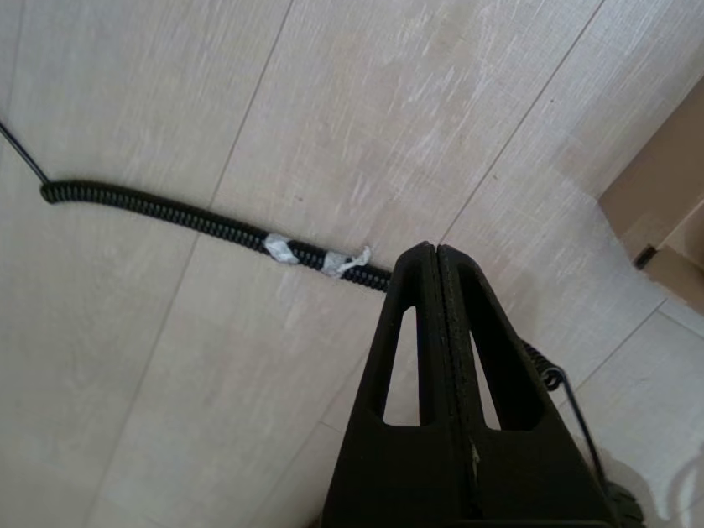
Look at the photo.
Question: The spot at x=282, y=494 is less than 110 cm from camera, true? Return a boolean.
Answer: True

